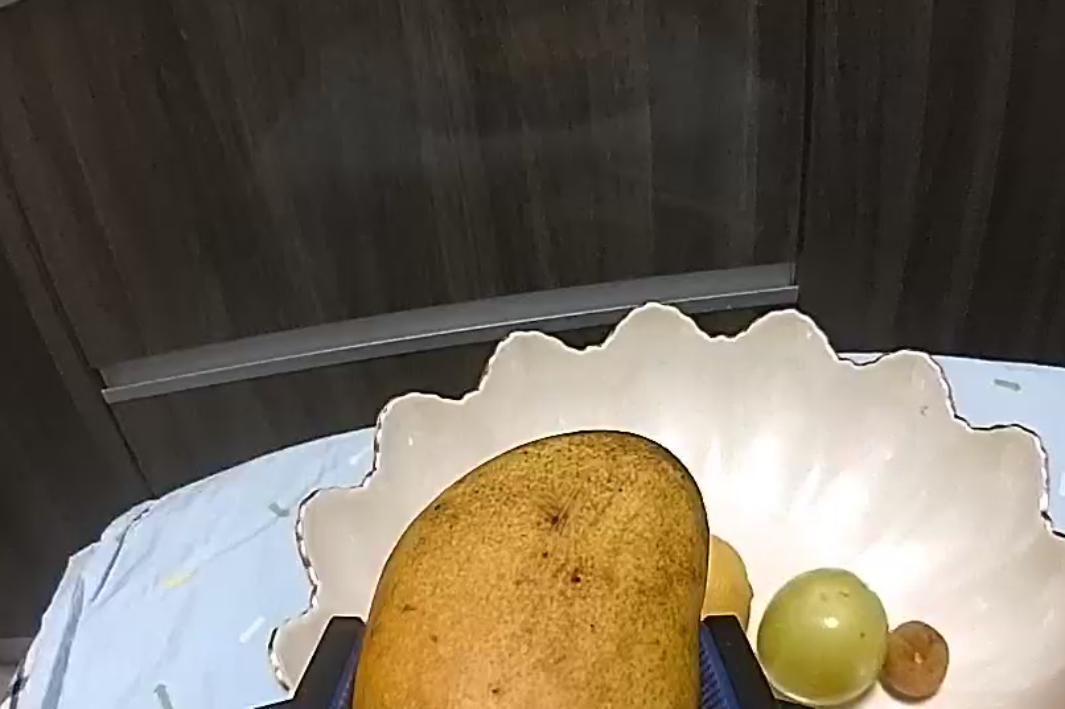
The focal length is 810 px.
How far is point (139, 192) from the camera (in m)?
0.524
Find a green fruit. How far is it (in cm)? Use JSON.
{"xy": [822, 630], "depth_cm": 25.6}
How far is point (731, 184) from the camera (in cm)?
57.1
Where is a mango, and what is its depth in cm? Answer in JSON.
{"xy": [529, 677], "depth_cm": 9.3}
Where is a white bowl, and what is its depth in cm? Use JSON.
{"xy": [815, 457], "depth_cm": 34.6}
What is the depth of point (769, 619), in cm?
26.9
